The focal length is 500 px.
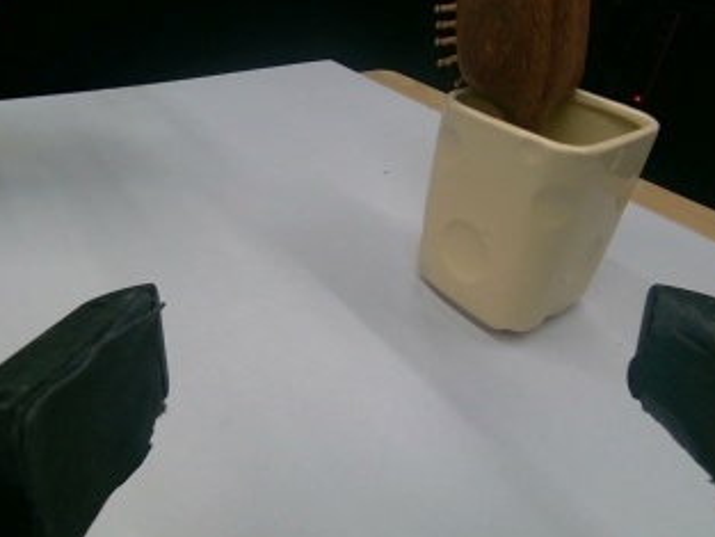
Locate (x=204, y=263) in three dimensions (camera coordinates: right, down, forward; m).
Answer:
(-0.093, -0.003, 0.301)

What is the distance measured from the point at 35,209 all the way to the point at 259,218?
0.150m

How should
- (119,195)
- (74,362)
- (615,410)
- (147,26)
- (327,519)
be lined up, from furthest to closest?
(147,26), (119,195), (615,410), (327,519), (74,362)

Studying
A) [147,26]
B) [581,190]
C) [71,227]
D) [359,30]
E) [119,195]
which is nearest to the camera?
[581,190]

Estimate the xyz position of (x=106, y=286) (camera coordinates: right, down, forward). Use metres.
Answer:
(-0.141, 0.010, 0.277)

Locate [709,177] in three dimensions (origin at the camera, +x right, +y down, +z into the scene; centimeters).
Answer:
(103.9, -27.0, 146.1)

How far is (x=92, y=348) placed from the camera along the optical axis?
6.7cm

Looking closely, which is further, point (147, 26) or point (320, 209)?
point (147, 26)

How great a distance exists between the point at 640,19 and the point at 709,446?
1945 mm

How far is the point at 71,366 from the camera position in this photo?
0.207 ft

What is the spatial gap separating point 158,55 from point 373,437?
60.7 centimetres

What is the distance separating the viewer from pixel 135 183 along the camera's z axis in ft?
1.218

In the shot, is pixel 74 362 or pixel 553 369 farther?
pixel 553 369

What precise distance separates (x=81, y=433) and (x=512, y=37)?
225 millimetres

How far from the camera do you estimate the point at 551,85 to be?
23.3 centimetres

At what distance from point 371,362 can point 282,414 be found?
5.2 cm

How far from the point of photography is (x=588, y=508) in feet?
0.632

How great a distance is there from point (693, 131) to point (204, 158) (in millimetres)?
1650

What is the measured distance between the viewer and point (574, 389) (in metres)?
0.240

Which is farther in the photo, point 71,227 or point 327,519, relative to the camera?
point 71,227

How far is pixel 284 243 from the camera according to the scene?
323 millimetres

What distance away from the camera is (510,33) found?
0.219 meters

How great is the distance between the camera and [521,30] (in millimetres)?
218
